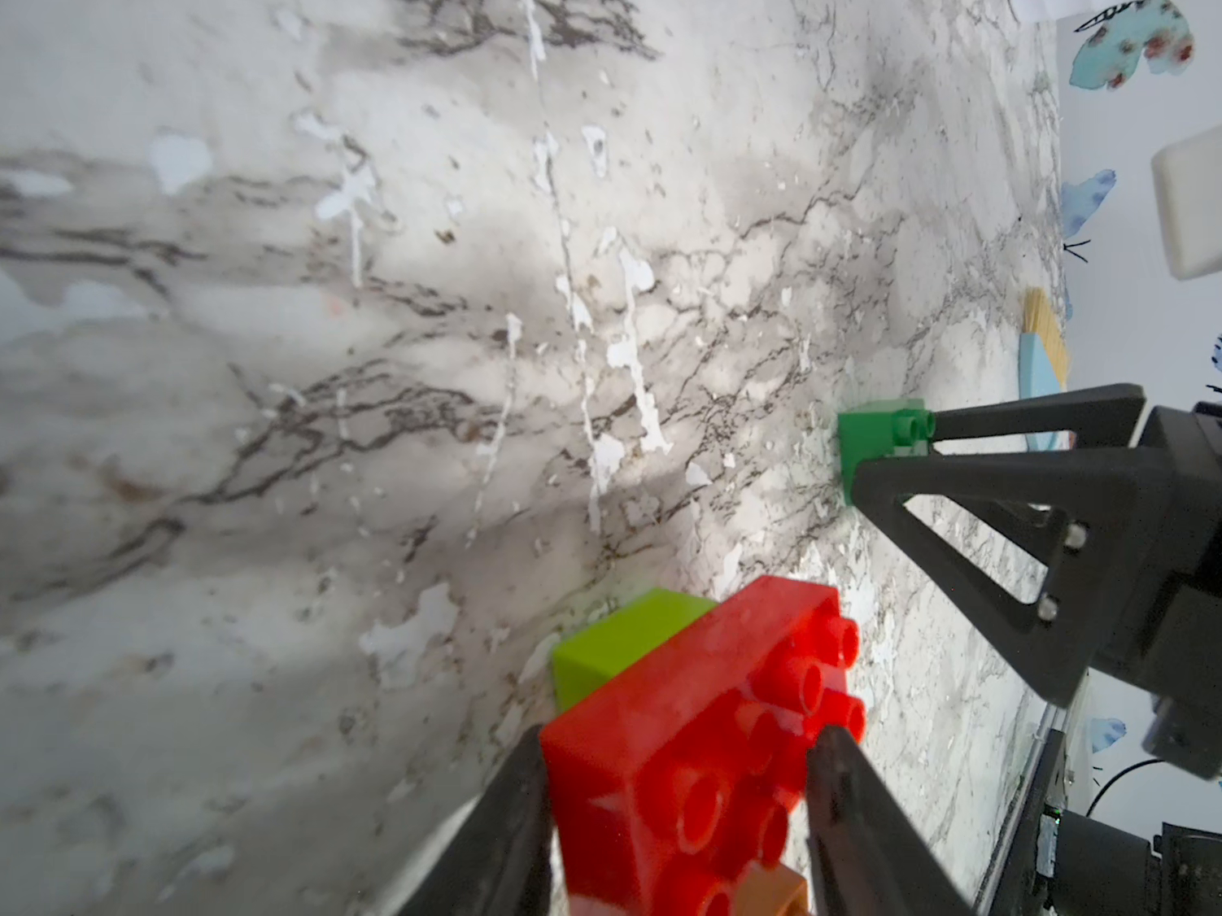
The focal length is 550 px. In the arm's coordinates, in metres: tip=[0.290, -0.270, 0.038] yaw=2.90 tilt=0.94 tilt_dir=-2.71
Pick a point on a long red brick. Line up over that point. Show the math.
Long red brick: at (703, 726)
Where the gripper would land: (675, 747)
Gap right in the image: about -0.011 m (measured parallel to the ground, though from here the point appears right of the landing spot)
Gap up in the image: about 0.012 m
Image right, in the arm's axes = (cos(yaw), sin(yaw)) = (cos(2.90), sin(2.90)) = (-0.971, 0.239)
Image up, in the arm's axes = (-sin(yaw), cos(yaw)) = (-0.239, -0.971)
Move = gap right * image right + gap up * image up = -0.011 * (-0.971, 0.239) + 0.012 * (-0.239, -0.971) = (0.008, -0.014) m
Goal = tip + move = (0.290, -0.270) + (0.008, -0.014) = (0.298, -0.284) m
Distance to move = sqrt(0.008^2 + (-0.014)^2) = 0.016 m
Lined up already (within 0.02 m)? 0.016 < 0.02, so yes
